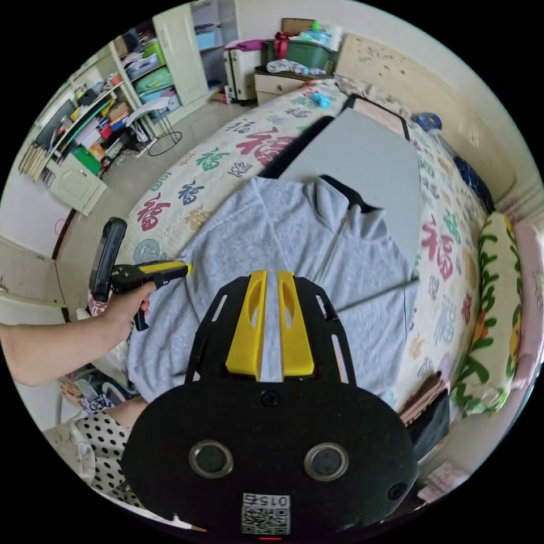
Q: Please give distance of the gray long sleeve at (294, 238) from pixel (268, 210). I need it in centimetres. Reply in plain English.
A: They're about 9.7 cm apart.
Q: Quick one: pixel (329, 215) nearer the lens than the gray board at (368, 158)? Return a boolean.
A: True
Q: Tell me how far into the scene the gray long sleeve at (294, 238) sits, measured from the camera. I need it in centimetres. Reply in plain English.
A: Maybe 35.7 cm.
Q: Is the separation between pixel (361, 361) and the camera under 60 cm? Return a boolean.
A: True
